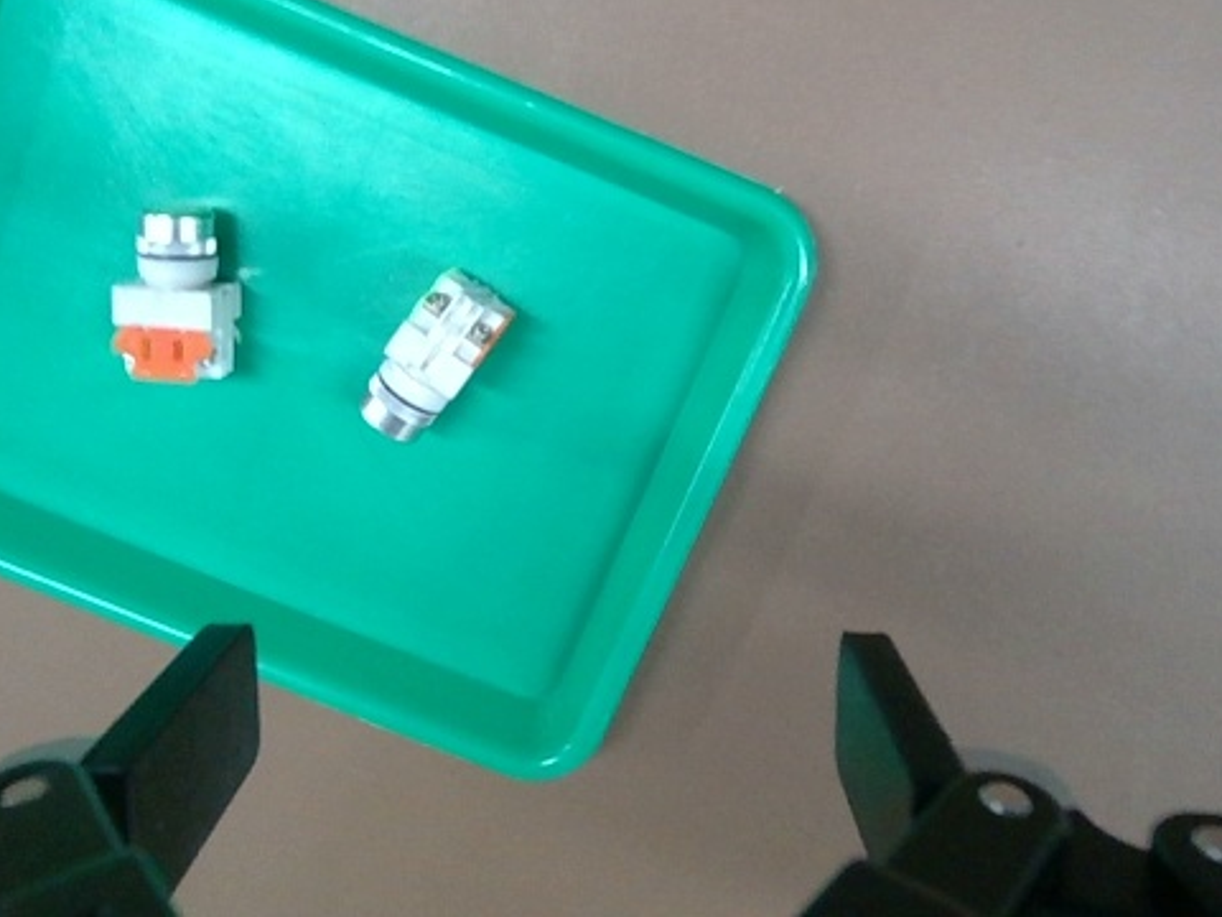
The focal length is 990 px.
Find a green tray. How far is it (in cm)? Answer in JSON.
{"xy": [464, 584], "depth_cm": 40.7}
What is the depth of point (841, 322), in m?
0.384
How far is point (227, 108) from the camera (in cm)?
37.1
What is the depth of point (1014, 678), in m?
0.412
